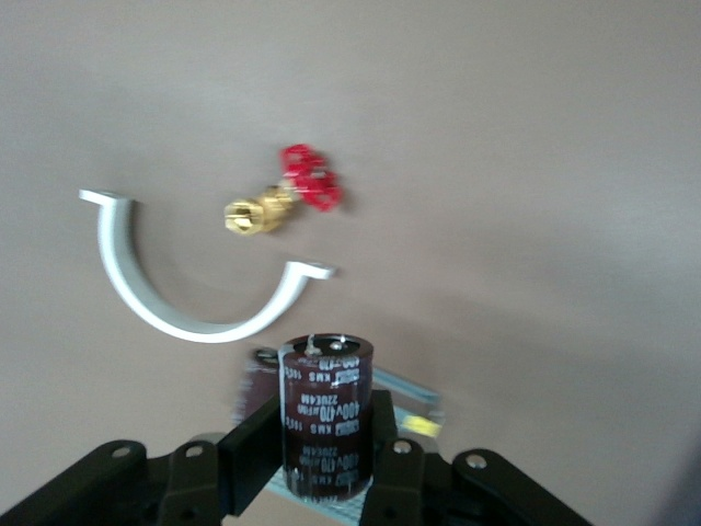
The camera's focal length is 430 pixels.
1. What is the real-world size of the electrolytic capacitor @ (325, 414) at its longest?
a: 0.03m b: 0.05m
b: 0.05m
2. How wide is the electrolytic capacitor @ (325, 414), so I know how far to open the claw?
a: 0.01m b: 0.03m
b: 0.03m
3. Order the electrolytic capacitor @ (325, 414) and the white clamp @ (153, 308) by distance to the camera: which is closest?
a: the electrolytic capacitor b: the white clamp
a: the electrolytic capacitor
